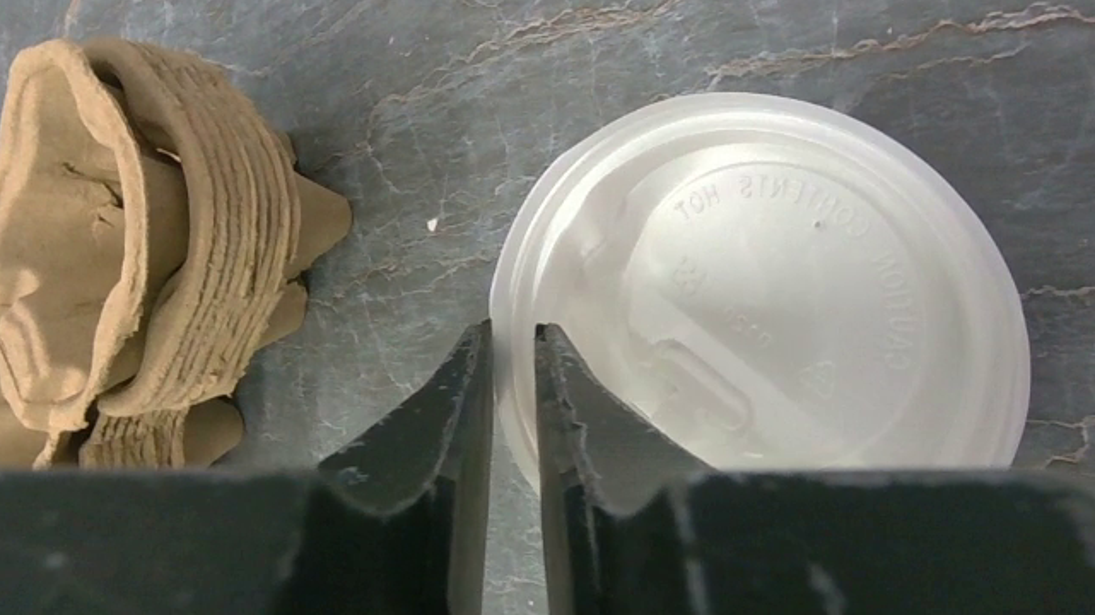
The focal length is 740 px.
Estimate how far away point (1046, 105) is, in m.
0.149
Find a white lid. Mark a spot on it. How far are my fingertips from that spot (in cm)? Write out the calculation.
Where the fingertips would meet: pixel (512, 338), depth ≈ 15.0 cm
White lid: pixel (762, 269), depth ≈ 13.3 cm
Ahead = object depth − fingertip depth = 13.3 − 15.0 = -1.7 cm
Right of the fingertips ≈ 4.5 cm
Down from the fingertips ≈ -1.4 cm
Straight-line distance = √(ahead² + right² + down²) = √((-1.7)² + 4.5² + (-1.4)²) = 5.0 cm
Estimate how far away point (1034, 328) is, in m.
0.150
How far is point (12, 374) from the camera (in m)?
0.236
